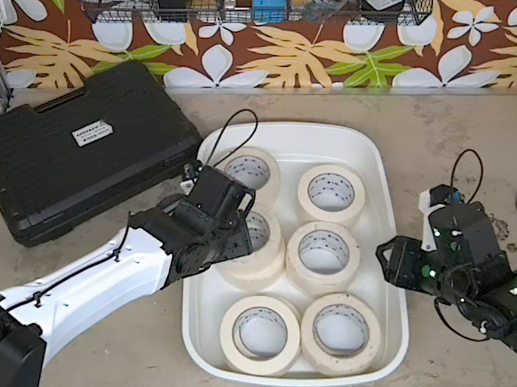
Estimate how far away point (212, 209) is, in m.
0.676
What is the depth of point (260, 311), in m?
0.853
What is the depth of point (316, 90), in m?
1.281
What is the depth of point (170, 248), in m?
0.607
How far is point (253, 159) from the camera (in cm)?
103.9
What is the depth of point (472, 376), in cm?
86.0
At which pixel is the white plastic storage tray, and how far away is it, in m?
(317, 298), 0.868 m
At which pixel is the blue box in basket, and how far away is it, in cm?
(270, 5), 96.9 cm
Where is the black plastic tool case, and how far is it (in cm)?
(70, 156), 105.1 cm
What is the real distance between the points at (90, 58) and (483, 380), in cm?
94.7
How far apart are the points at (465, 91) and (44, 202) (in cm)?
92.2
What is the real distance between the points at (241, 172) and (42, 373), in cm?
66.4
